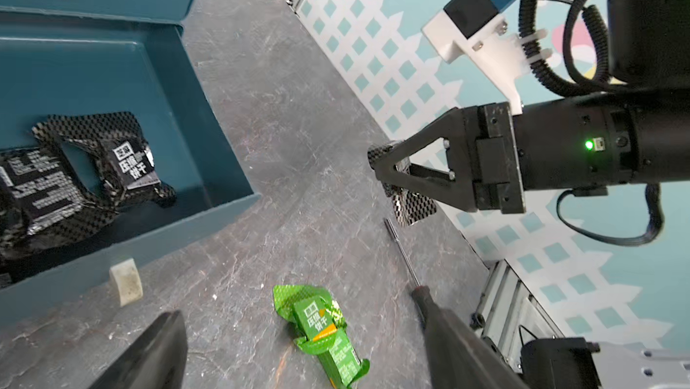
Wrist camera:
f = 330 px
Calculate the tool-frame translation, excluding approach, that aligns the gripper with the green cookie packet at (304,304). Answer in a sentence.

To center the green cookie packet at (304,304) on the tool axis, the gripper moves 0.4 centimeters right and 20.0 centimeters down.

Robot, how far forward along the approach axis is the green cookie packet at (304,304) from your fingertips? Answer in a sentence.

Ignoring sideways offset, the green cookie packet at (304,304) is ahead of the fingertips along the tool axis by 17.1 centimeters.

